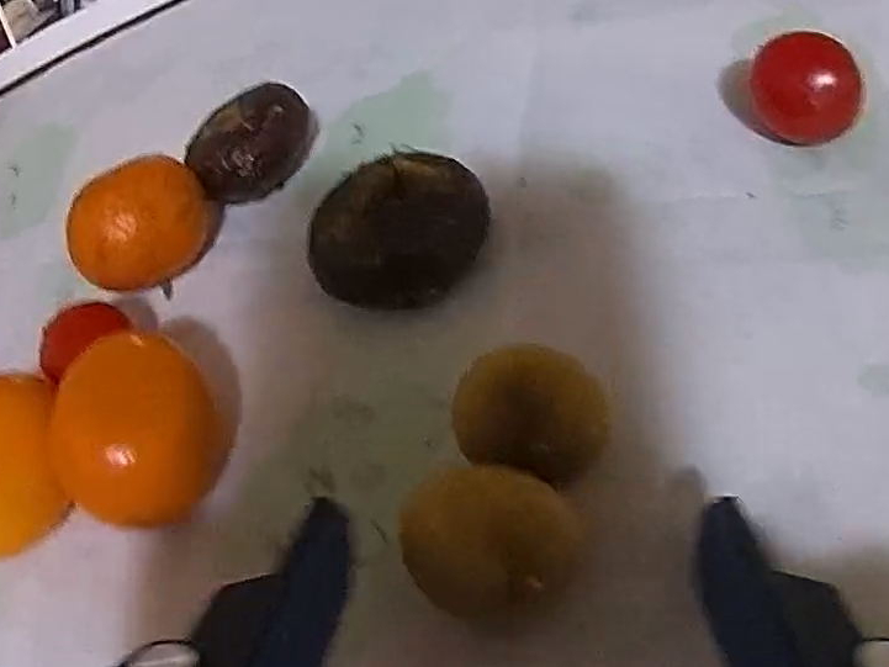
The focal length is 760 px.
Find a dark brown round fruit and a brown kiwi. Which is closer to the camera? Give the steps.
Dark brown round fruit: pixel (400, 232), depth ≈ 15.7 cm
Brown kiwi: pixel (529, 409), depth ≈ 12.4 cm
Depths: 12.4 < 15.7
Answer: brown kiwi
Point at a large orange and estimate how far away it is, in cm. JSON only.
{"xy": [132, 438], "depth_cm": 12.9}
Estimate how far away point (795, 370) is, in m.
0.141
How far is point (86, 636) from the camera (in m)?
0.131
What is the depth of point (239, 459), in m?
0.153
